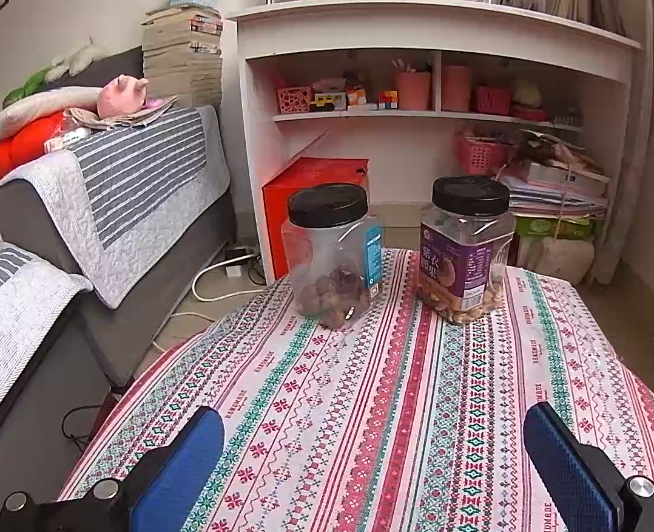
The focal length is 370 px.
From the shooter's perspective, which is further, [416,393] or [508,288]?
[508,288]

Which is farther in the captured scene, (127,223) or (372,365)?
(127,223)

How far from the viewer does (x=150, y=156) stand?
791 mm

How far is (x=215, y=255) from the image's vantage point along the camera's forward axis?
47.50 inches

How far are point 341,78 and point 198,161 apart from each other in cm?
49.2

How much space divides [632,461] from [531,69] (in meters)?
1.193

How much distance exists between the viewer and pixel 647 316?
75.2 centimetres

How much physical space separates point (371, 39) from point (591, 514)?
0.880m

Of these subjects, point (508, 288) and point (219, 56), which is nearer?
point (508, 288)

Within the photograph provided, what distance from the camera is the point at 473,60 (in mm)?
1007

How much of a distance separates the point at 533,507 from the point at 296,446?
0.722ft

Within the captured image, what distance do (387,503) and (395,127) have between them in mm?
1176

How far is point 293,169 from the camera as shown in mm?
1121

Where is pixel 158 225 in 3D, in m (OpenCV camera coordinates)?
(-0.411, -0.105, 0.842)

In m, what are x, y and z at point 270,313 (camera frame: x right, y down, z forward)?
(-0.080, 0.065, 0.524)

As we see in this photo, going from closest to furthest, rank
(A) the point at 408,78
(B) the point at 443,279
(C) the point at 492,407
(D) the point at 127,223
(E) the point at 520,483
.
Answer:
(E) the point at 520,483
(C) the point at 492,407
(B) the point at 443,279
(D) the point at 127,223
(A) the point at 408,78

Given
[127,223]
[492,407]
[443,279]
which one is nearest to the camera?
[492,407]

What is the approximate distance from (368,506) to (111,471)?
10.14 inches

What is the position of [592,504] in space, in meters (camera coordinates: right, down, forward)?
(0.056, 0.050, 0.053)

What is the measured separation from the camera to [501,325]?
0.436 m

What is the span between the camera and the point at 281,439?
32.5 cm

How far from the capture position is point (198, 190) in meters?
1.025

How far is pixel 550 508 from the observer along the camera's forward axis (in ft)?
0.717
